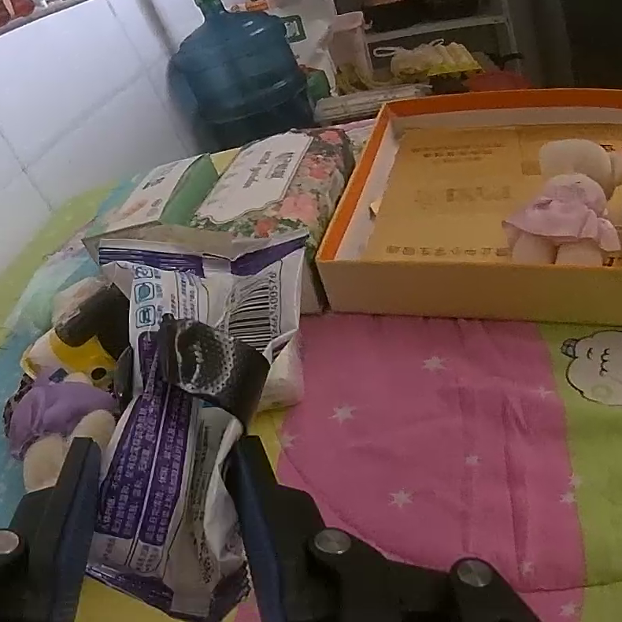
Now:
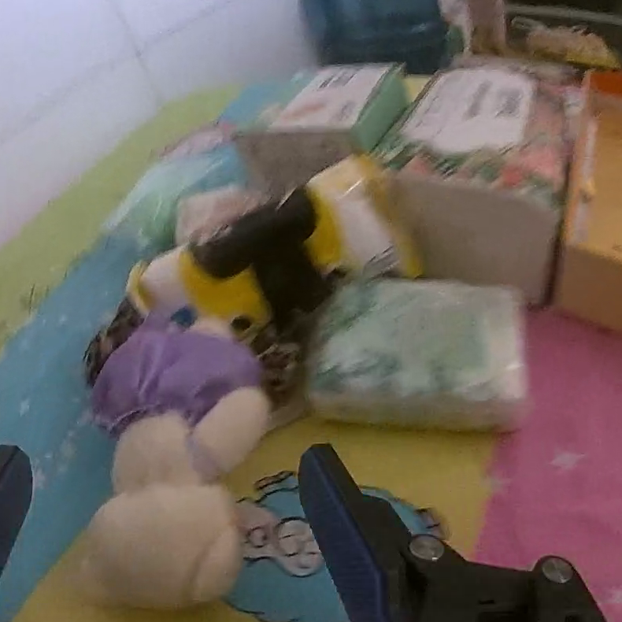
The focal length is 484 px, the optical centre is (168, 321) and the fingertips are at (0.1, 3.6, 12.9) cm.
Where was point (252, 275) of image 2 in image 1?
[98, 339]
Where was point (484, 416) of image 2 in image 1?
[266, 398]
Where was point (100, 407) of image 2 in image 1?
[12, 444]
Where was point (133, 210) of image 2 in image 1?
[25, 308]
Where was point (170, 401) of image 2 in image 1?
[51, 428]
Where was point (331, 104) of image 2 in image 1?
[147, 203]
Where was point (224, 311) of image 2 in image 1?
[85, 366]
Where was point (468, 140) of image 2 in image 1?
[240, 206]
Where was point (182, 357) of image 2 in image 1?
[58, 399]
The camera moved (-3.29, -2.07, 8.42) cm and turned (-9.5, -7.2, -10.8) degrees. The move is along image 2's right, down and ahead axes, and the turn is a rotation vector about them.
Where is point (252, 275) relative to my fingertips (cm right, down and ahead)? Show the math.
Same point in image 1: (98, 339)
Lens distortion: small
With the camera's turn undone = (98, 339) rotated by (9.5, 7.2, 10.8) degrees = (164, 251)
Shift in x = 164 - 252 = -88 px
Pixels from centre = 164 - 168 = -4 px
Depth = (focal length * move right - pixels from centre * move ahead) / shift = (484 * (-3.29) - (-4) * 8.42) / (-88) = (-1592.36 - (-33.68)) / (-88) = -1558.68 / (-88) = 17.7 cm
Right of the camera = (x - centre x) * depth / focal length = (252 - 168) * 17.7 / 484 = 3.1 cm
Down from the camera = (y - centre y) * depth / focal length = (275 - 321) * 17.7 / 484 = -1.7 cm
From the fingertips = (right, down, depth) - fingertips = (3.1, -1.7, 17.7) - (0.1, 3.6, 12.9) = (3.0, -5.3, 4.8) cm
Would the fingertips close on that exact spot? no
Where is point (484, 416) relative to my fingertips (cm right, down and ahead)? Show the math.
Same point in image 1: (266, 398)
Lens distortion: too large to triangulate
Estimated depth: about 12.7 cm
Right of the camera: about 10.0 cm
Down from the camera: about 3.0 cm
From the fingertips = (right, down, depth) - fingertips = (10.0, 3.0, 12.7) - (0.1, 3.6, 12.9) = (9.9, -0.6, -0.2) cm
Would the fingertips close on that exact spot? no
